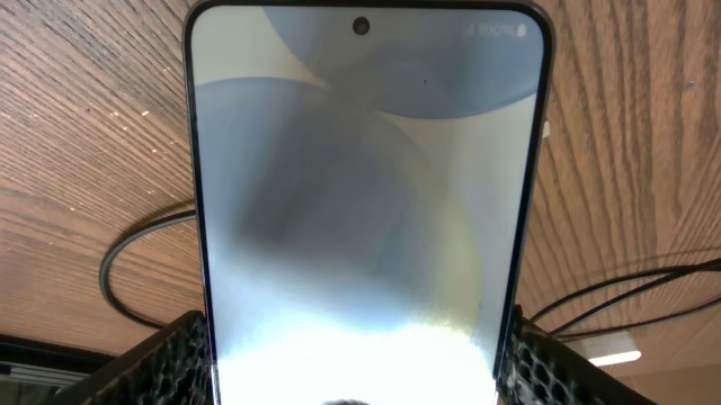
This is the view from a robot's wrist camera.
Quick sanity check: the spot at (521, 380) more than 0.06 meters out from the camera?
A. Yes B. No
A
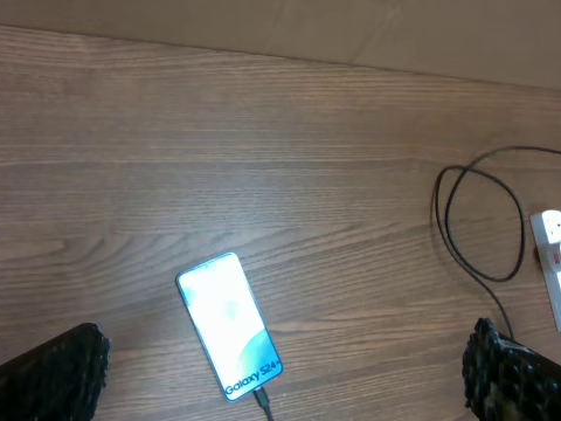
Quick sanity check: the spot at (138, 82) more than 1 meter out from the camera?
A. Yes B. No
B
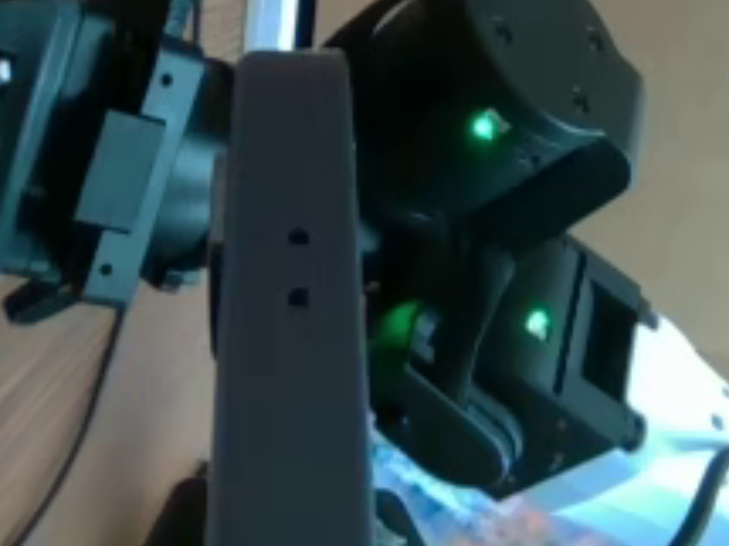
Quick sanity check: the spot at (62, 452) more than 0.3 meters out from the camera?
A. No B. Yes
B
